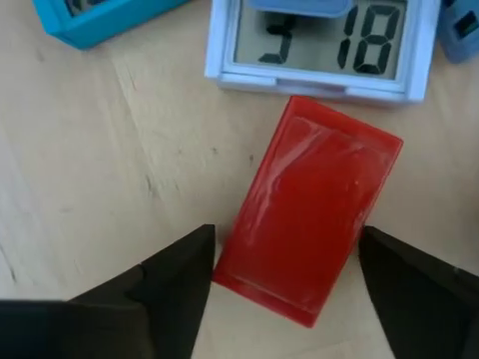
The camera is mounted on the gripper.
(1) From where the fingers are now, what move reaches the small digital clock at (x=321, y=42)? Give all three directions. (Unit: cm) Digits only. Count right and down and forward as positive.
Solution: (0.7, -6.1, -0.2)
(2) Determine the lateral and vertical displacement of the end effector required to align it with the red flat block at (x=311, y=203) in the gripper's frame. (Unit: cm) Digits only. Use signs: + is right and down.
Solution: (0.4, -2.1)
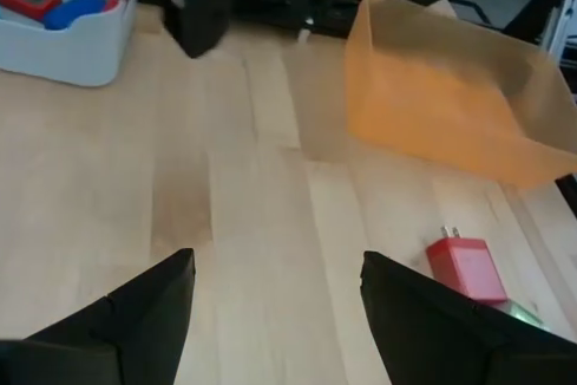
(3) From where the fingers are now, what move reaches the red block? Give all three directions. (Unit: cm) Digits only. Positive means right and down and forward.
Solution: (17.6, 10.5, 18.2)
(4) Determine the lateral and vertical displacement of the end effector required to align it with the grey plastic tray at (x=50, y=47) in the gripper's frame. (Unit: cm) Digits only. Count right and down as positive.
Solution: (-16.6, -6.6)
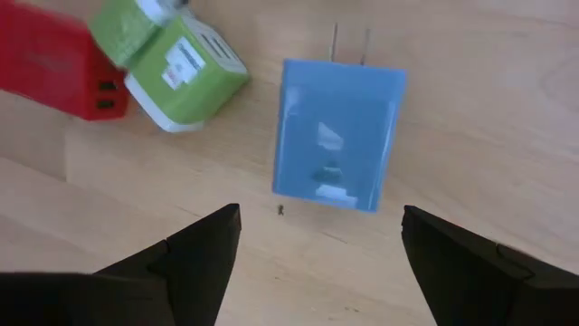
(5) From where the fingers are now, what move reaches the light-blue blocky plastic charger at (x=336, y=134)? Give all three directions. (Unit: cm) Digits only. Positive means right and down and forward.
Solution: (0.7, -2.9, 1.3)
